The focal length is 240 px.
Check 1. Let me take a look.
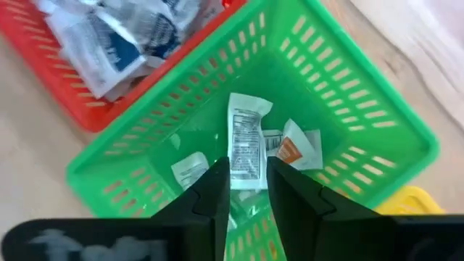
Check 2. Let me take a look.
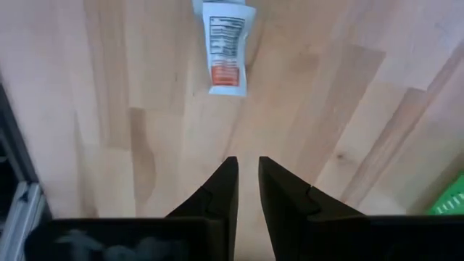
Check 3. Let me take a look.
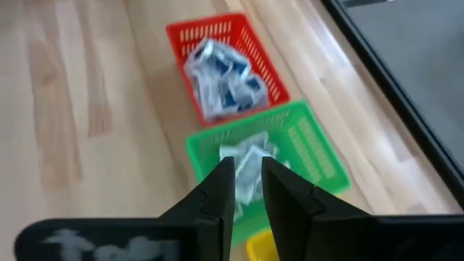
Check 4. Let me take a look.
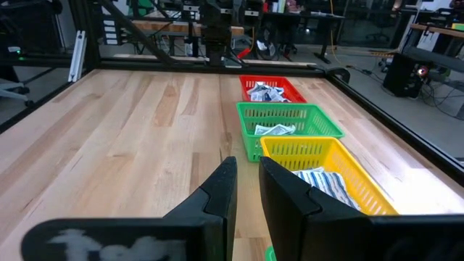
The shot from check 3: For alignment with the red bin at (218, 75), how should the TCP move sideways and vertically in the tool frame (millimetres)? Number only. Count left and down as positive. [+26, -16]
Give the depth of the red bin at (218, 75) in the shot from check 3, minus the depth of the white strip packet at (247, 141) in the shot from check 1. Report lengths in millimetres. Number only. 135
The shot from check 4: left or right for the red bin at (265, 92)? right
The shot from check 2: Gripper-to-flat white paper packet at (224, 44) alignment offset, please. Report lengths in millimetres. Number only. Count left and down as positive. [+15, -54]
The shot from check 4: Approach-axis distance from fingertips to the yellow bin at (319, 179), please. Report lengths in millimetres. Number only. 163
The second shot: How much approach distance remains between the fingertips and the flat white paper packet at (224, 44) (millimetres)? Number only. 70
